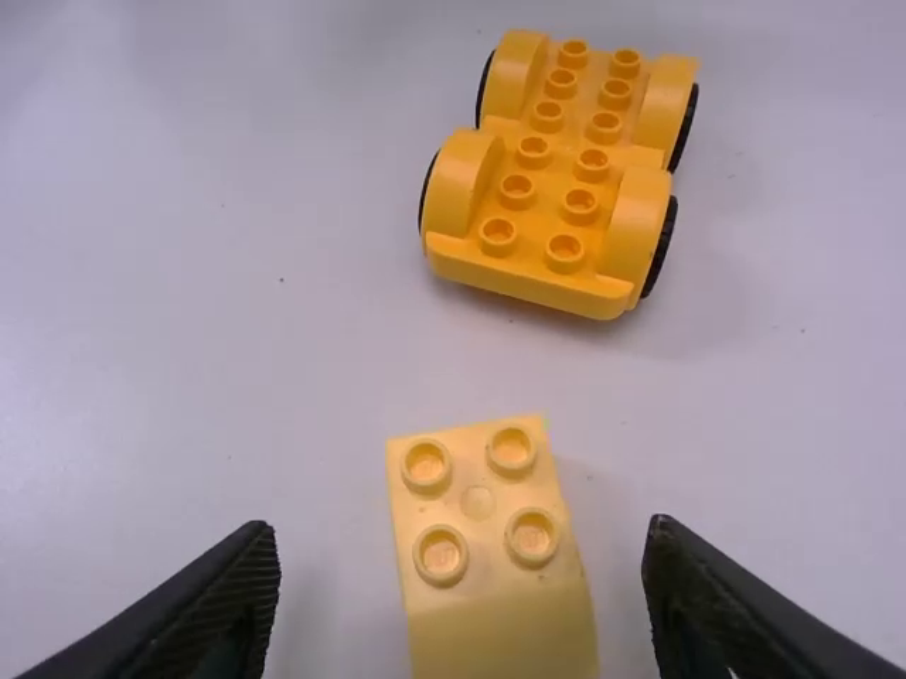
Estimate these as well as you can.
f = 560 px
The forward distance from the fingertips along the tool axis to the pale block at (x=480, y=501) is 7 mm.
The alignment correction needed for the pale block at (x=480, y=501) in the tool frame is 4 mm to the right and 5 mm up.
